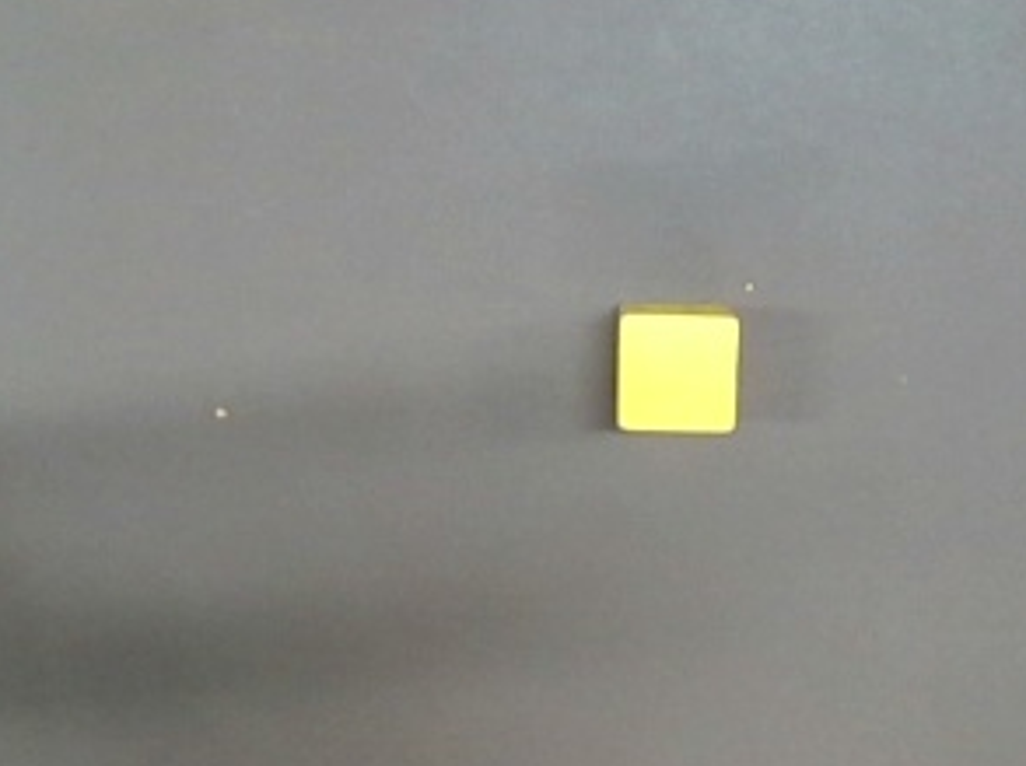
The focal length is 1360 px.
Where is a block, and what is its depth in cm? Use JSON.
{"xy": [674, 369], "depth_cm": 57.2}
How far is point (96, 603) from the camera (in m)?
0.653
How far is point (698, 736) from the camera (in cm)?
66.2
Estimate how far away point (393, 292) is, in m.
0.612
